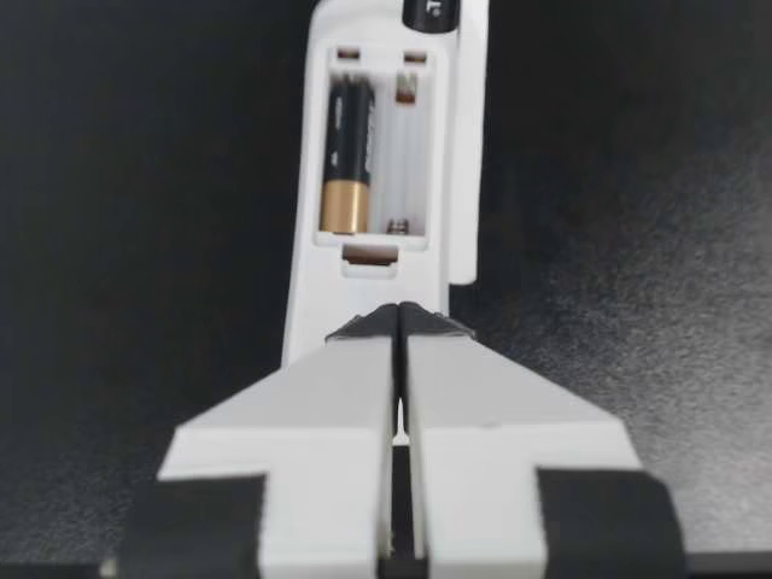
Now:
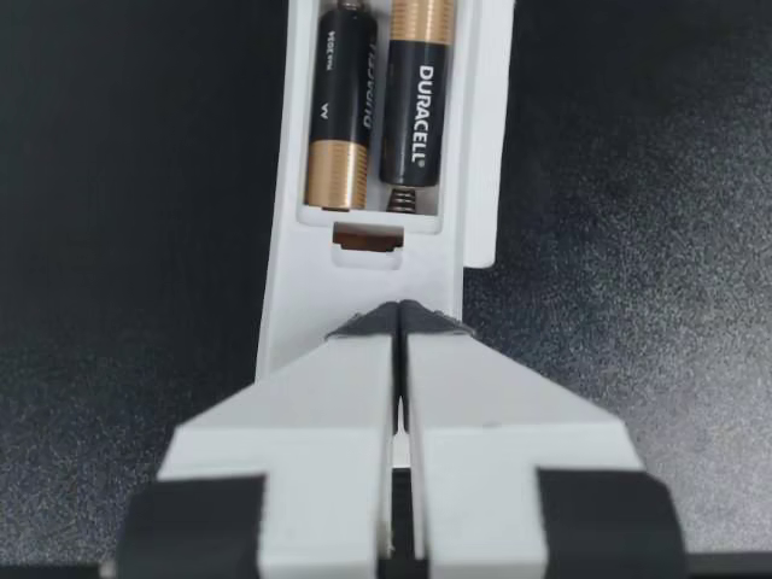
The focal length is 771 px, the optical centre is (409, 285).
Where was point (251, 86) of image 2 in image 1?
[275, 145]
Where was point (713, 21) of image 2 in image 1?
[645, 84]
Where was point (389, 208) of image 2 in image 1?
[386, 232]
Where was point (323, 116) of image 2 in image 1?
[333, 162]
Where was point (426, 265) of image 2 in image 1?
[417, 274]
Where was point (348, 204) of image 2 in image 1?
[354, 229]
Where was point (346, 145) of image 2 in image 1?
[352, 183]
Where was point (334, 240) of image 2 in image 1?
[343, 257]
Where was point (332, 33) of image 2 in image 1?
[340, 99]
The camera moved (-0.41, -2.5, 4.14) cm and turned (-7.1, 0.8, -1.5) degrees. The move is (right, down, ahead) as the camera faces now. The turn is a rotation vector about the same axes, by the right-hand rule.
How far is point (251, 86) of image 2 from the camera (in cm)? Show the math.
Same point in image 1: (275, 145)
Lens distortion: small
With the camera's turn undone = (275, 145) rotated by (7.1, -0.8, 1.5) degrees = (265, 39)
Parallax in y = 39 - 86 = -47 px
Pixels from centre = 39 - 285 = -246 px
Depth = (focal length * move down - pixels from centre * move ahead) / parallax = (771 * (-2.5) - (-246) * 4.14) / (-47) = (-1927.5 - (-1018.44)) / (-47) = -909.06 / (-47) = 19.3 cm
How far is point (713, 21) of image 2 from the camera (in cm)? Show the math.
Same point in image 1: (645, 84)
Lens distortion: small
With the camera's turn undone = (645, 84) rotated by (7.1, -0.8, 1.5) degrees = (649, -14)
Parallax in x = 649 - 713 = -64 px
Pixels from centre = 649 - 409 = 240 px
Depth = (focal length * move right - pixels from centre * move ahead) / parallax = (771 * (-0.41) - 240 * 4.14) / (-64) = (-316.11 - 993.6) / (-64) = -1309.71 / (-64) = 20.5 cm
